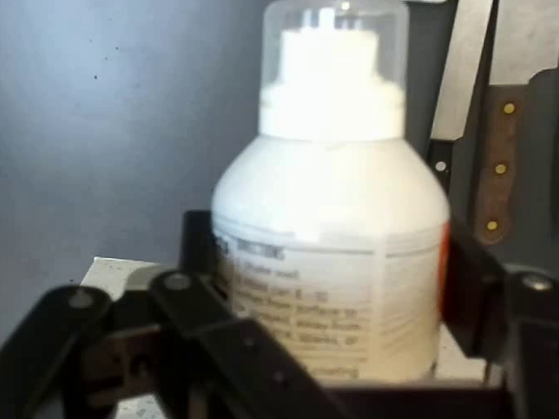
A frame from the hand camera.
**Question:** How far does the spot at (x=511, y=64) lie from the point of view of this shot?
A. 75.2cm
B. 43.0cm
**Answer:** B

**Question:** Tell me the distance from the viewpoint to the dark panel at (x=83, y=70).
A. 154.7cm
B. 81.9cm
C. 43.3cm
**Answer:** C

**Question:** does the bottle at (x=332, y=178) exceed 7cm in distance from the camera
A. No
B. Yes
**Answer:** B

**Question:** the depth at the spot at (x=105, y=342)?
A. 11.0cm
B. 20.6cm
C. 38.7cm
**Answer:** A

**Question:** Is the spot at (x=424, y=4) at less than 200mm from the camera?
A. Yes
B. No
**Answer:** B

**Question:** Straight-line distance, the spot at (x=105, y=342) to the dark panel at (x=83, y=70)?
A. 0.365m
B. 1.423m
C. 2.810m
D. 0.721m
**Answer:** A

